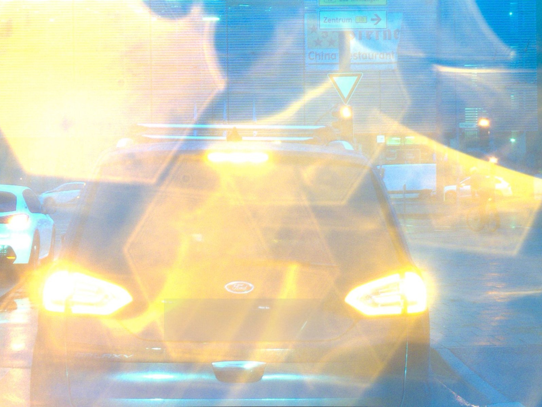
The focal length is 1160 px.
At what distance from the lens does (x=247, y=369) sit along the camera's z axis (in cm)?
468

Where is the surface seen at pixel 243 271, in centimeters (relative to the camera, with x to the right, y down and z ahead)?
(-11, 28, 473)

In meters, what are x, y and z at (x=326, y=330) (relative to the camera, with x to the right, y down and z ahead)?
(0.23, 0.51, 4.71)

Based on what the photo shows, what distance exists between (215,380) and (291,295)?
46 centimetres

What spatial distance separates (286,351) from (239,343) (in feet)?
0.64

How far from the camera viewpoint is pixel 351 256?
4779 millimetres

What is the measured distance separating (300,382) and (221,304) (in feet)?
1.47

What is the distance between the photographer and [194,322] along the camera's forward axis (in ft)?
15.5

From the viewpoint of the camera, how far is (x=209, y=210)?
4733 mm

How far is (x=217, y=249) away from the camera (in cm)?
469

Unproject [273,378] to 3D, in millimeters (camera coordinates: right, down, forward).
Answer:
(12, 698, 4668)

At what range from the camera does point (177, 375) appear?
4.67 metres

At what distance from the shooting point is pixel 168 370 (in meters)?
4.67

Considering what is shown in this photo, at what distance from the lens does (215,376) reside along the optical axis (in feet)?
15.5

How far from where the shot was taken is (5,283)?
1769cm

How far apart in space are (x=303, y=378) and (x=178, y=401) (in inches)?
20.0

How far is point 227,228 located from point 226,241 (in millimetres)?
52

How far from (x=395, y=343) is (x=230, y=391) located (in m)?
0.70
